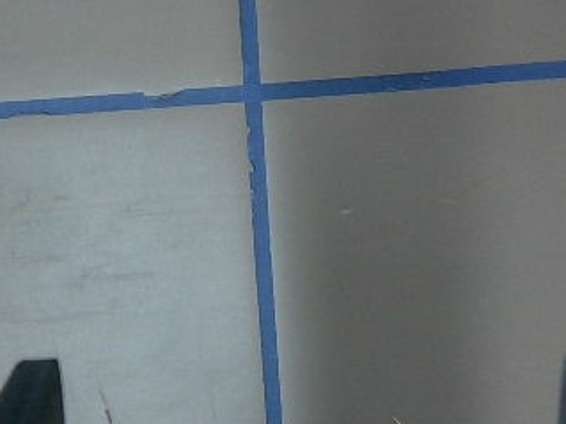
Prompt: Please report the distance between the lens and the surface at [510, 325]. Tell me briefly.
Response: 50.2 cm.

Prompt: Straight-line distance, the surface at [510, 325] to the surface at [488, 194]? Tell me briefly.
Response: Roughly 8.0 cm.

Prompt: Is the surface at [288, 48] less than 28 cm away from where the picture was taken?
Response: no

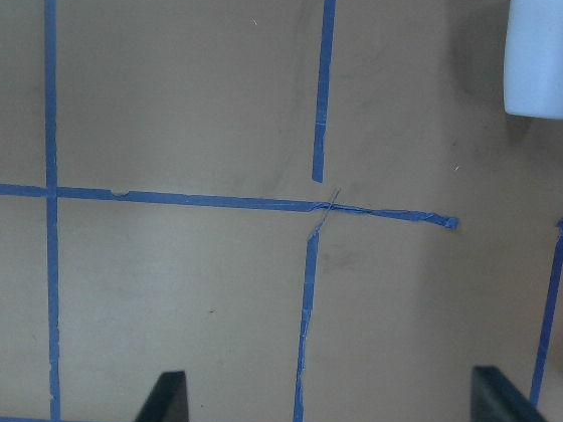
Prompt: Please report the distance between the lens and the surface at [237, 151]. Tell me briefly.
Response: 42.6 cm.

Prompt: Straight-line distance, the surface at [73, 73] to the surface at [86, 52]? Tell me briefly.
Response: Roughly 2.2 cm.

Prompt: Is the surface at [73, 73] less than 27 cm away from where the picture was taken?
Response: no

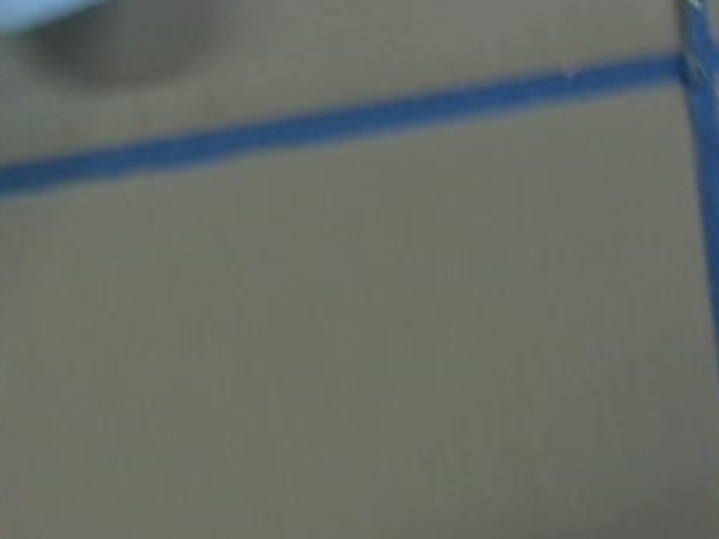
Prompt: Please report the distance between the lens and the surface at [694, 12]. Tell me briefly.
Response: 33.2 cm.

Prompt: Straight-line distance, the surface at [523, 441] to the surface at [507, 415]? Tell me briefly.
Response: Roughly 1.0 cm.

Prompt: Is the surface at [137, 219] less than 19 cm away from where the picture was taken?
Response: no

